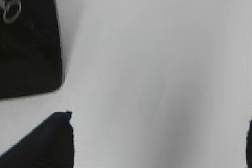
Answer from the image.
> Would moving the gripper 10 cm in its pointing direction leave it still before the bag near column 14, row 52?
Yes.
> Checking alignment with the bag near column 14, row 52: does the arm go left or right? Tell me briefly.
Left!
